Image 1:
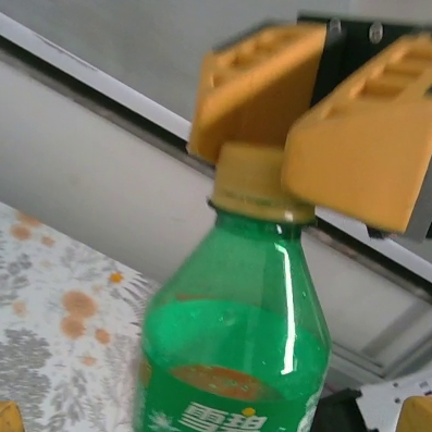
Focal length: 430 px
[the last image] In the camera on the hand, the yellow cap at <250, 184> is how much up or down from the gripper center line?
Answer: up 4.2 cm
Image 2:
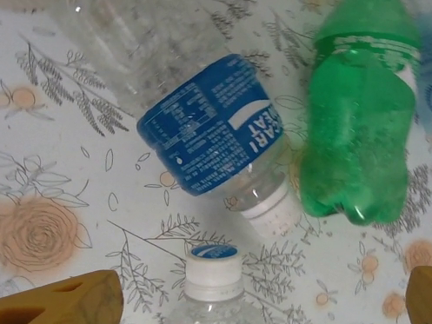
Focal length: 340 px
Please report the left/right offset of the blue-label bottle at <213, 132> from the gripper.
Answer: left 2.2 cm
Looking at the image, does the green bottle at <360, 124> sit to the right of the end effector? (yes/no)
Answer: yes
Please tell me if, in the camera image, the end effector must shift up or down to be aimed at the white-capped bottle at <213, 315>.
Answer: down
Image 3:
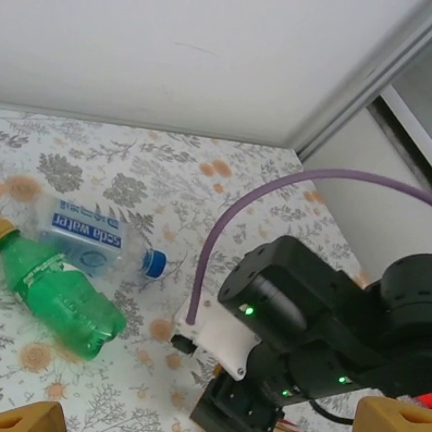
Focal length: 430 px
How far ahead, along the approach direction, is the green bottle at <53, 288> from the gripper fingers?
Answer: 27.7 cm
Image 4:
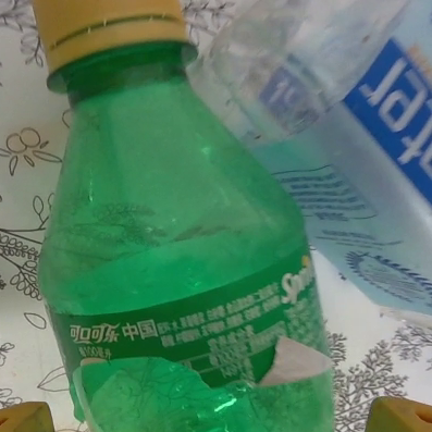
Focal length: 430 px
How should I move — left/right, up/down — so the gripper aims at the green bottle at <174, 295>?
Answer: left 0.6 cm, up 3.5 cm
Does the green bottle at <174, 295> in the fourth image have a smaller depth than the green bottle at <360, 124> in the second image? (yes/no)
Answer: yes
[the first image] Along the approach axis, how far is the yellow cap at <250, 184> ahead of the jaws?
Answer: 3.8 cm
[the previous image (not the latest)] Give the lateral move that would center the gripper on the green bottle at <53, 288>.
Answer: left 14.2 cm
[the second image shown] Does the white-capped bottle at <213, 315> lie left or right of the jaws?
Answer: left
